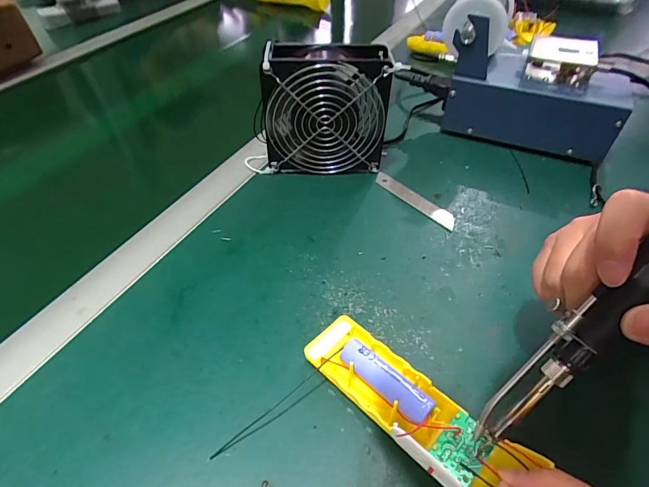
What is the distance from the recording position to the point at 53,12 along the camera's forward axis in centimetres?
74.0

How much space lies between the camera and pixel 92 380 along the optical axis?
0.28 metres

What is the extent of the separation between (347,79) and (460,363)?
258mm

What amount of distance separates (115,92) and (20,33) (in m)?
0.28

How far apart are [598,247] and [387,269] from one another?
18.1 centimetres

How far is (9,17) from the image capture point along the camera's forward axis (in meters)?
0.57

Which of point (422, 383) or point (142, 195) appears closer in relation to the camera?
point (422, 383)

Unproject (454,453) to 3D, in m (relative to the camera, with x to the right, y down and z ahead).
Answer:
(0.073, 0.118, 0.225)

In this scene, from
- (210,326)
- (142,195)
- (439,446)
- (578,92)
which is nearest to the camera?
(439,446)

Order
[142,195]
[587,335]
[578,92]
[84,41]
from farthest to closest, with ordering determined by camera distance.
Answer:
[142,195], [84,41], [578,92], [587,335]

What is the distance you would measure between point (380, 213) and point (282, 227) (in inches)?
3.86

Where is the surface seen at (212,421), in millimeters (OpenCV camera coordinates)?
(-73, 116, 263)

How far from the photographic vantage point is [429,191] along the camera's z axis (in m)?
0.42

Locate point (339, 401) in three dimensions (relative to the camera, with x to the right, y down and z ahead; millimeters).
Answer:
(10, 106, 271)

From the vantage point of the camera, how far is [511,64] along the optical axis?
443mm

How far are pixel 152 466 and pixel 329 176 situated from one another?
305 mm

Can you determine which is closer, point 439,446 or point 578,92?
point 439,446

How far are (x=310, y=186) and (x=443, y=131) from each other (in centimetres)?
18.6

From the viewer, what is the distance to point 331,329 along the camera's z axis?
0.960ft

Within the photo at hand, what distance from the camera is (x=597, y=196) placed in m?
0.40

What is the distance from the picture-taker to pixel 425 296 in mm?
329

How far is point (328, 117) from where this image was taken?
0.39 metres
